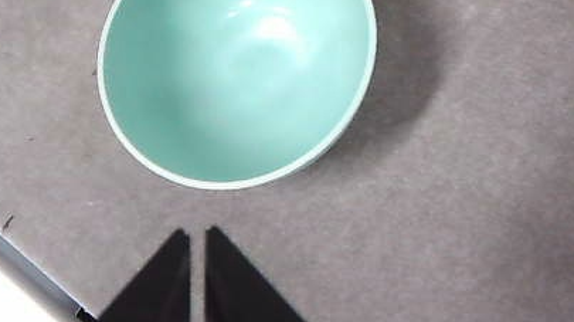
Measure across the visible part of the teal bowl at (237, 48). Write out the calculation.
Real size ≈ 12.0 cm
Opposite edges: (99, 53), (374, 53)
Size in pixels = 374 - 99 = 275 px
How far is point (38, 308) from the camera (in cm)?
31.7
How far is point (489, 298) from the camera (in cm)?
25.7
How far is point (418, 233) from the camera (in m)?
0.273
